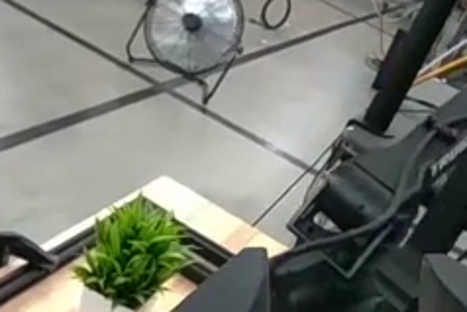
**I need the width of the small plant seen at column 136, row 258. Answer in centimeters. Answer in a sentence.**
The width across the small plant seen at column 136, row 258 works out to 10.8 cm.

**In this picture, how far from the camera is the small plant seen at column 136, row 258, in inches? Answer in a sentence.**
The z-distance from the camera to the small plant seen at column 136, row 258 is 25.1 in.

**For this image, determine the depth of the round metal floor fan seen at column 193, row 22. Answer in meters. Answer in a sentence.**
The depth of the round metal floor fan seen at column 193, row 22 is 3.319 m.

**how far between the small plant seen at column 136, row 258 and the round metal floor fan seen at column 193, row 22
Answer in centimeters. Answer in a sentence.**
Measured point to point, the small plant seen at column 136, row 258 and the round metal floor fan seen at column 193, row 22 are 283.8 cm apart.

